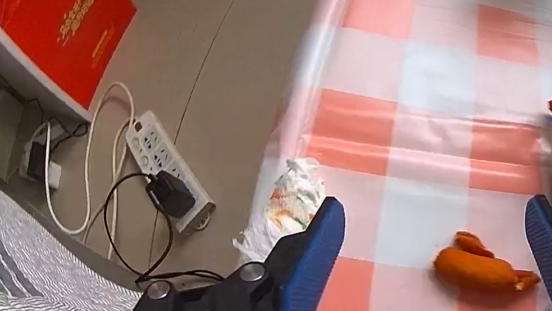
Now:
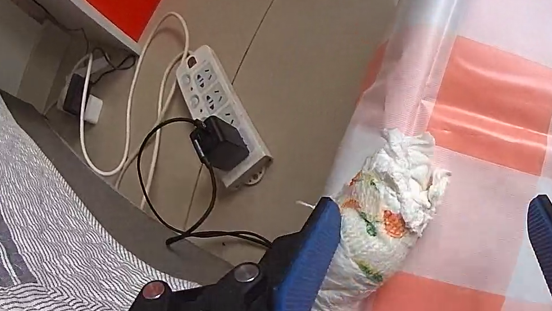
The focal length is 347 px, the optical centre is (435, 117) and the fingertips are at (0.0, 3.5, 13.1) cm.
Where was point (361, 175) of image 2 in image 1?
[283, 192]
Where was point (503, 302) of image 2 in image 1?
[373, 267]
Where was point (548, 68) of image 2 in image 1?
[388, 101]
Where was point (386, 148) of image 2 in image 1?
[298, 172]
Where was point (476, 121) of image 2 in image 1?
[338, 144]
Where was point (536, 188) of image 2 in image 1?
[385, 184]
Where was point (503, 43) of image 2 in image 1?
[355, 89]
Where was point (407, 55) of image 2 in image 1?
[291, 106]
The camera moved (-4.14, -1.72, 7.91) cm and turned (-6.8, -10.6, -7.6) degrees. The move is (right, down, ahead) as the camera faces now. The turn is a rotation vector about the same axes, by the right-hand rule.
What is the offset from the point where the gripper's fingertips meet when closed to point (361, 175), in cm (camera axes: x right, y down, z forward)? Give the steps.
Same point in image 1: (283, 192)
Lens distortion: too large to triangulate
Depth ≈ 13.7 cm
Right of the camera = (x - centre x) × depth / focal length = (361 - 435) × 13.7 / 347 = -2.9 cm
Down from the camera = (y - centre y) × depth / focal length = (175 - 117) × 13.7 / 347 = 2.3 cm
From the fingertips = (right, down, depth) - fingertips = (-2.9, 2.3, 13.7) - (0.0, 3.5, 13.1) = (-2.9, -1.2, 0.6) cm
Between the fingers? maybe
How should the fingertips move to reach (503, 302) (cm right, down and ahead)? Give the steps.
Same point in image 1: (373, 267)
Lens distortion: too large to triangulate
Depth ≈ 13.8 cm
Right of the camera ≈ 3.1 cm
Down from the camera ≈ 8.3 cm
From the fingertips = (right, down, depth) - fingertips = (3.1, 8.3, 13.8) - (0.0, 3.5, 13.1) = (3.1, 4.8, 0.7) cm
Between the fingers? no
